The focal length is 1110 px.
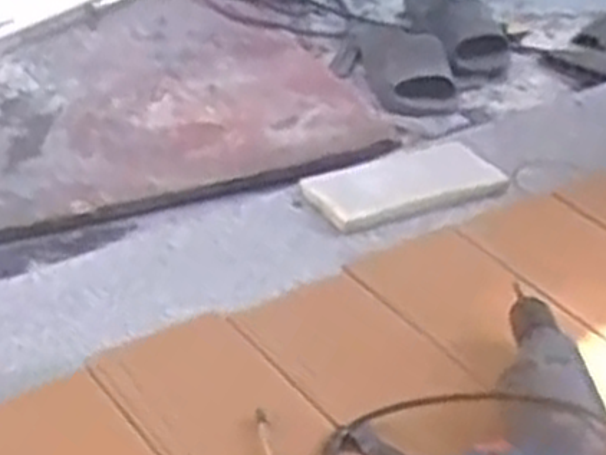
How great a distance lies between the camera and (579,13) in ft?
6.319

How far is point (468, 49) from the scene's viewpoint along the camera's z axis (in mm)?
1703

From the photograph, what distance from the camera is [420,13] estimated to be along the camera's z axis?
1841 millimetres

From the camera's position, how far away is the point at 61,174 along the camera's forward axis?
137.3cm

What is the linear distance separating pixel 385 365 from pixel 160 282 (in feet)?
0.842

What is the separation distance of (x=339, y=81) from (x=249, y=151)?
0.224m

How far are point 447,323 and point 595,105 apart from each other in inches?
24.31

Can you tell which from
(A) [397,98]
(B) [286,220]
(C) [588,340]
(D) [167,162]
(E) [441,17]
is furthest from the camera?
(E) [441,17]

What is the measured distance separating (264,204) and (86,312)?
10.71 inches

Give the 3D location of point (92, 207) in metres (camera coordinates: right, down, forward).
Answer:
(-0.248, -0.024, 1.300)

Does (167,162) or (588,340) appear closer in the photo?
(588,340)

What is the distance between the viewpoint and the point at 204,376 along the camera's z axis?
992 mm

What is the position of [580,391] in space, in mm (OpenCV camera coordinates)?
(227, 135, 926)

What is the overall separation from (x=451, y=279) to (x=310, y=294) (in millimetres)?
145

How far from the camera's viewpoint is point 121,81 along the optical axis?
1564mm

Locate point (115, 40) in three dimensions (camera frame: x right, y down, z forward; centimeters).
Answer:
(-27.7, -27.5, 164.4)

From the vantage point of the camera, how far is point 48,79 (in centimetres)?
154.3

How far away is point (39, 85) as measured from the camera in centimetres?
152.8

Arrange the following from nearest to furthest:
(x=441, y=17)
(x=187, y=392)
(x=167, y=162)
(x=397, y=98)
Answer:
1. (x=187, y=392)
2. (x=167, y=162)
3. (x=397, y=98)
4. (x=441, y=17)

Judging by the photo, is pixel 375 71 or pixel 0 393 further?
pixel 375 71

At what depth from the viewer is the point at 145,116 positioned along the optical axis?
1.506 meters

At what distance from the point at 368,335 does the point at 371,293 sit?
2.03 inches
